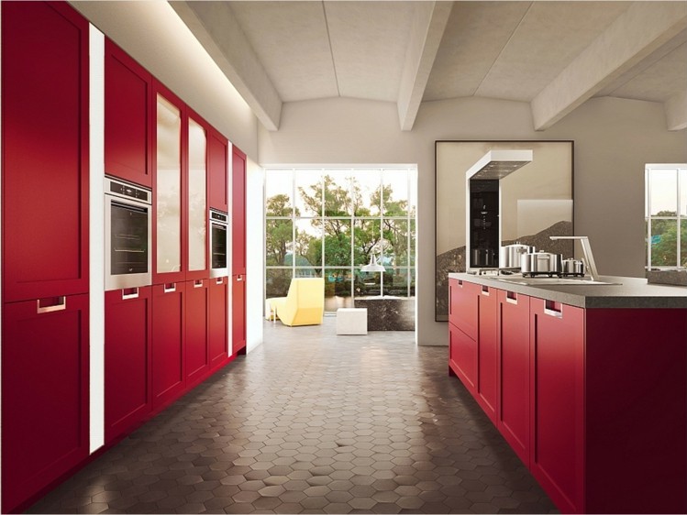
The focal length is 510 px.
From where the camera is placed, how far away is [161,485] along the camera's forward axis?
254 cm

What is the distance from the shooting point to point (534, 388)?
2.37m

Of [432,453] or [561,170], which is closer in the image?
[432,453]

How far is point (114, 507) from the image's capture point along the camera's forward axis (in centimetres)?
229

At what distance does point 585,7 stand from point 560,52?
956 mm

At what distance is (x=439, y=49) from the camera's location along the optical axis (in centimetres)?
535

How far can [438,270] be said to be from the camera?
694cm

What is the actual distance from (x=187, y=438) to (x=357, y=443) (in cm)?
108

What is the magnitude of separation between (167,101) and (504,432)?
324cm

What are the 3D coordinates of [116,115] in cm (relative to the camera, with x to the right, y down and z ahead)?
(-132, -83, 295)

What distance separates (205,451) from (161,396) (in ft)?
2.66

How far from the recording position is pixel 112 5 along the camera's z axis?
9.68 feet

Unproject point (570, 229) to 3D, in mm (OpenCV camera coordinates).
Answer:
(3034, -375, 6817)

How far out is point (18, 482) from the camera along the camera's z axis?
212cm

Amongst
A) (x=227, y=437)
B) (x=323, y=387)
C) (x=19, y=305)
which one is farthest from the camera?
(x=323, y=387)

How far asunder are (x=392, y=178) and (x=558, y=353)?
9264 mm

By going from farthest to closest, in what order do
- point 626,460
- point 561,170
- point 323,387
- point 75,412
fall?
point 561,170, point 323,387, point 75,412, point 626,460

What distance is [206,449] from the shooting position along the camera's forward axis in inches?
120

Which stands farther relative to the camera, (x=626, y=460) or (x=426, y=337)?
(x=426, y=337)

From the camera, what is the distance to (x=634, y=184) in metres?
6.82

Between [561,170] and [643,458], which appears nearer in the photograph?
[643,458]

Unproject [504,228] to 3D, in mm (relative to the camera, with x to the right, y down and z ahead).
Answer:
(2172, -389, 6849)

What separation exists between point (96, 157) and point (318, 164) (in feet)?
15.0
